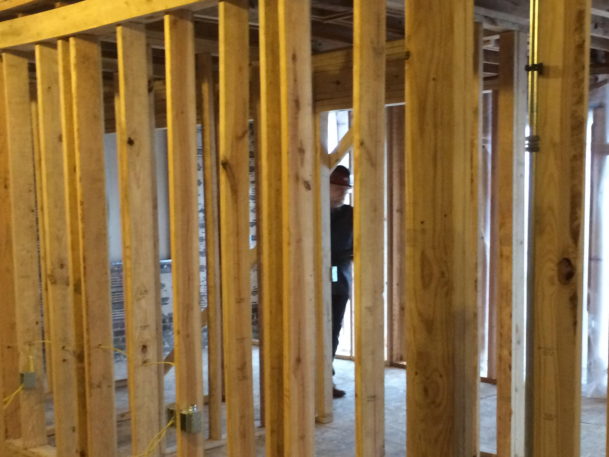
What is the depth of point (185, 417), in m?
3.58
